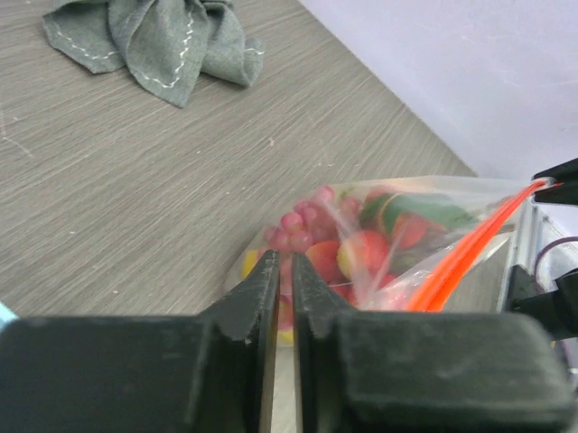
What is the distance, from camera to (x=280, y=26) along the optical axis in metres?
0.593

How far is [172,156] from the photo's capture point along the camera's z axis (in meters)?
0.378

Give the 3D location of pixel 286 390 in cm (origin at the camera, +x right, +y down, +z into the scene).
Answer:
(-0.2, 15.6, 31.9)

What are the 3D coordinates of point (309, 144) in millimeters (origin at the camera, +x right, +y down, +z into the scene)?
(27, -101, 489)

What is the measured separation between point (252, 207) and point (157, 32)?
22.8 centimetres

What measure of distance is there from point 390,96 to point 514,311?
414 millimetres

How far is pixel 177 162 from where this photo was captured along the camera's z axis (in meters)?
0.377

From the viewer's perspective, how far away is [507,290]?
540mm

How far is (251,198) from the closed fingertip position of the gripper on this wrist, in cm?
25.7

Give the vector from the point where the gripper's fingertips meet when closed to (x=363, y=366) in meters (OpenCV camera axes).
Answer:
(0.010, -0.002, -0.113)

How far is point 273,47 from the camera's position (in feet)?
1.822

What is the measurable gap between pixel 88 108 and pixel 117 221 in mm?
130

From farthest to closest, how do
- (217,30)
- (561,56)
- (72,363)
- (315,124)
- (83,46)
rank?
(561,56) > (315,124) > (217,30) > (83,46) > (72,363)

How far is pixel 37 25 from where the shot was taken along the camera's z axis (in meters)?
0.374

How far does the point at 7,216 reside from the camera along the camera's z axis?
280mm

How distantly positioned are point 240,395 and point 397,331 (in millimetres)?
38

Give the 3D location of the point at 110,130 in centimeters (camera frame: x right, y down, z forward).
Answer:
(-18.2, -8.9, 35.8)

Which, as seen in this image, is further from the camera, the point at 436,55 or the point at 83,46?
the point at 436,55

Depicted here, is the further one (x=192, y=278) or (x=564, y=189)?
(x=192, y=278)

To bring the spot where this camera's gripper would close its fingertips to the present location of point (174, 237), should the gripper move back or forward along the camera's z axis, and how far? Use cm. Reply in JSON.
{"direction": "forward", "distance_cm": 18.8}

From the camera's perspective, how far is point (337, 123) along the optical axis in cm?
54.0

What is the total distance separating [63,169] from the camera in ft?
1.044

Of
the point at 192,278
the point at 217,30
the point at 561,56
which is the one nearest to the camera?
the point at 192,278

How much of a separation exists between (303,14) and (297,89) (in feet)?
0.711

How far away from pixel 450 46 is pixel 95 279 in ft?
2.166

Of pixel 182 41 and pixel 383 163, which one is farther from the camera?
pixel 383 163

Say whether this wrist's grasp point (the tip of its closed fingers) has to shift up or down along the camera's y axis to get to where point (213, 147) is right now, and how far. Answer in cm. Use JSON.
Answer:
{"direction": "up", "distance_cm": 9.9}
